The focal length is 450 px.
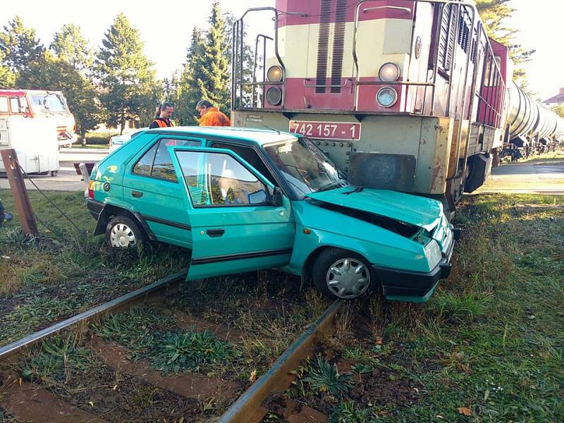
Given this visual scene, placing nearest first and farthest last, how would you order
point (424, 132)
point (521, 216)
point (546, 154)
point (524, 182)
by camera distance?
point (424, 132)
point (521, 216)
point (524, 182)
point (546, 154)

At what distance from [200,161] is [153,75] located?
45.4 metres

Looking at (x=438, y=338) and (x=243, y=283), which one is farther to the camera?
(x=243, y=283)

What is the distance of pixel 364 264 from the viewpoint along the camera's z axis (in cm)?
406

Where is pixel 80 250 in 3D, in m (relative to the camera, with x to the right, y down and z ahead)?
(-2.51, 0.49, 5.60)

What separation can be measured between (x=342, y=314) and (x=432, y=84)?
3054 millimetres

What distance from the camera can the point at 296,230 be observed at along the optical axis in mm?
4355

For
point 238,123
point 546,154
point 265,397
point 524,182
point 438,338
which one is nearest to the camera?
point 265,397

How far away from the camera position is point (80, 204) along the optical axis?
9086 millimetres

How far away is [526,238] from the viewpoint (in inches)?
270

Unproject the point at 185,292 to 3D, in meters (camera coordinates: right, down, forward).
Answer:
(-0.97, 0.81, 4.54)

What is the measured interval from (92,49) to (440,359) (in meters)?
53.9

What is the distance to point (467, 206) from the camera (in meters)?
9.90

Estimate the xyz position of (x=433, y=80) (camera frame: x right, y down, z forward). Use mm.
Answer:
(1903, -1638, 5641)

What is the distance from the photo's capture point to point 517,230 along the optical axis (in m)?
7.32

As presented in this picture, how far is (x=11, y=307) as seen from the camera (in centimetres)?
411

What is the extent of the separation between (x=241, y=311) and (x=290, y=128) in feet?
11.2

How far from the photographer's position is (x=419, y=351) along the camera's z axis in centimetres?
354

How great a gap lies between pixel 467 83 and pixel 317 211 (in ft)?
18.8

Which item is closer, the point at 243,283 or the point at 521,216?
the point at 243,283

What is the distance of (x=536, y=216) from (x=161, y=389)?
8.07 m

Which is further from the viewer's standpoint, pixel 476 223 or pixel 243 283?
pixel 476 223

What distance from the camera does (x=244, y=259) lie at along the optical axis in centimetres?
422
